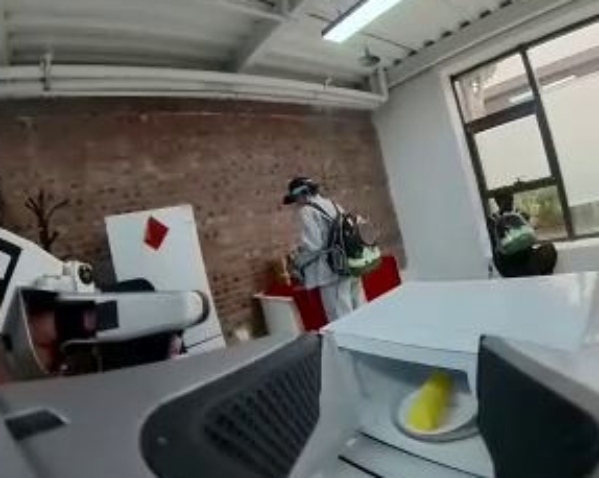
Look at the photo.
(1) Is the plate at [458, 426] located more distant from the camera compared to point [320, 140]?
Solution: No
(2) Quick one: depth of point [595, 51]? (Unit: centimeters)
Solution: 174.0 centimeters
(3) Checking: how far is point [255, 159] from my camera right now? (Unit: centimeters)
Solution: 309.9 centimeters
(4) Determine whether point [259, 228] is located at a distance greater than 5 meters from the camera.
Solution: No
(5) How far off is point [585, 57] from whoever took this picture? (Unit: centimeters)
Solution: 184.4 centimeters
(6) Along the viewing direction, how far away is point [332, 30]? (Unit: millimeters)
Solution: 1942 millimeters
